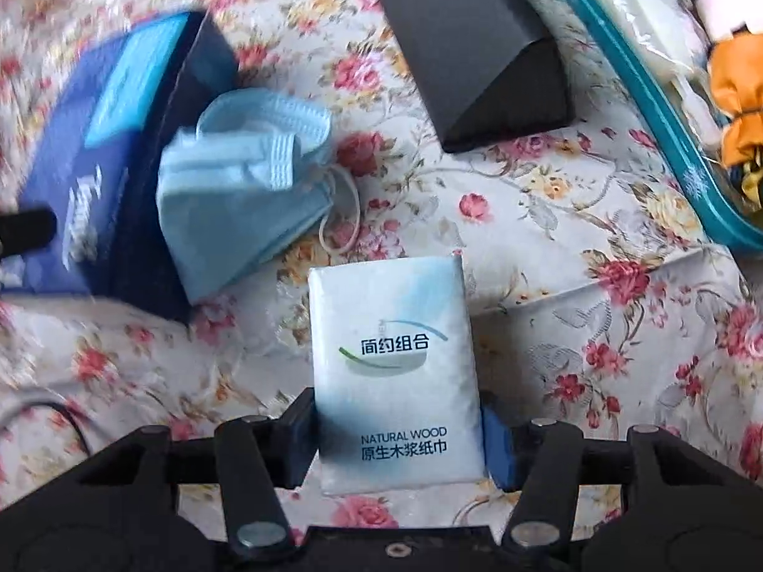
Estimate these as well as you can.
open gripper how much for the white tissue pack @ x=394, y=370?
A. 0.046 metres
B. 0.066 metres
A
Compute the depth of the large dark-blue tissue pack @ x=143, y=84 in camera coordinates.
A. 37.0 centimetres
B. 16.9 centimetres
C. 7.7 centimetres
B
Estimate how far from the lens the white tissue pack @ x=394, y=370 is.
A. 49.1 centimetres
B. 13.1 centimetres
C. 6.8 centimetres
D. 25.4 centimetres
B
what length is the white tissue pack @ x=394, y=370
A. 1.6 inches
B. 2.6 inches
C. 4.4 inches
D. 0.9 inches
B
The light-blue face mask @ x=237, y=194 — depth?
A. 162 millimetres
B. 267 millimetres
A
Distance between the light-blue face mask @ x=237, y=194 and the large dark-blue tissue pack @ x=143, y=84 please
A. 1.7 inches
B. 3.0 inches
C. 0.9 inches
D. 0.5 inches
B
